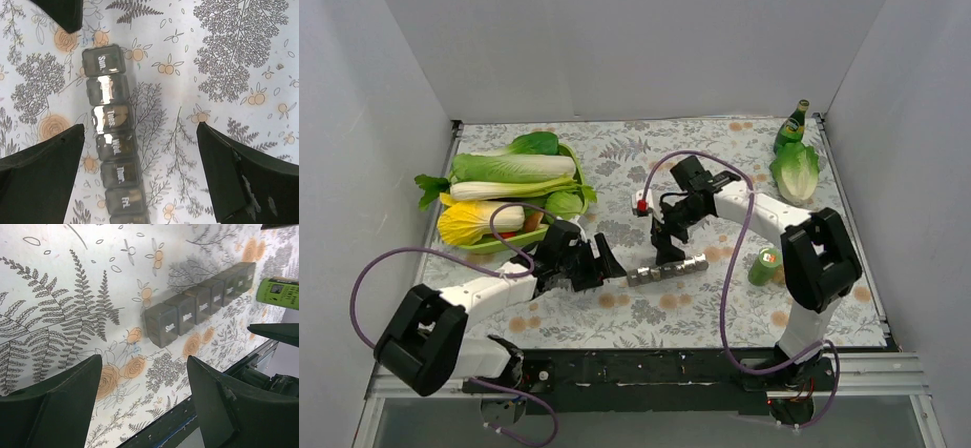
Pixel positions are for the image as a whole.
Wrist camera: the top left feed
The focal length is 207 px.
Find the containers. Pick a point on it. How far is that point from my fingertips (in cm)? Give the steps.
Where the fingertips would meet: pixel (140, 128), depth ≈ 14.9 cm
Containers: pixel (112, 131), depth ≈ 20.2 cm
Forward = object depth − fingertip depth = 20.2 − 14.9 = 5.3 cm
Right of the fingertips ≈ -2.8 cm
Down from the fingertips ≈ 1.0 cm
Straight-line distance = √(forward² + right² + down²) = √(5.3² + (-2.8)² + 1.0²) = 6.1 cm
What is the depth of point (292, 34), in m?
0.200
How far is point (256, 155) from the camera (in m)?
0.088
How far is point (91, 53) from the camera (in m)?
0.200
